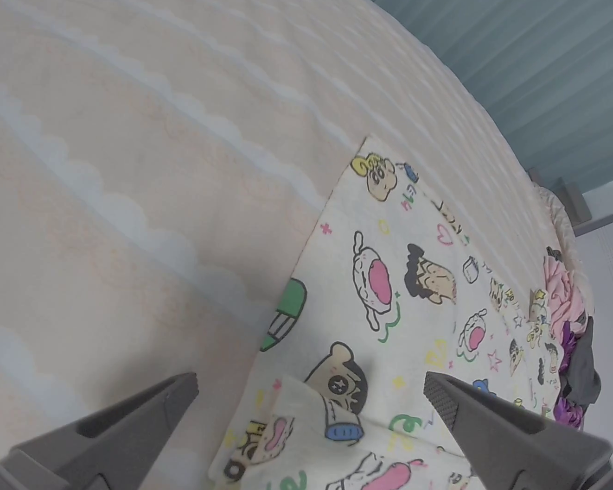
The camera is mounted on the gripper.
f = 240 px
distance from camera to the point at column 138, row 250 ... 0.091 meters
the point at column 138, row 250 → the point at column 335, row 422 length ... 0.116 meters
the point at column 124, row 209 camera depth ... 0.094 meters
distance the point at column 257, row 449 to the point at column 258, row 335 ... 0.050 meters
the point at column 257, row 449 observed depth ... 0.078 meters
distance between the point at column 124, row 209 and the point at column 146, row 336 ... 0.057 meters
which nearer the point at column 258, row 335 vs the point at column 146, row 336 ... The point at column 146, row 336
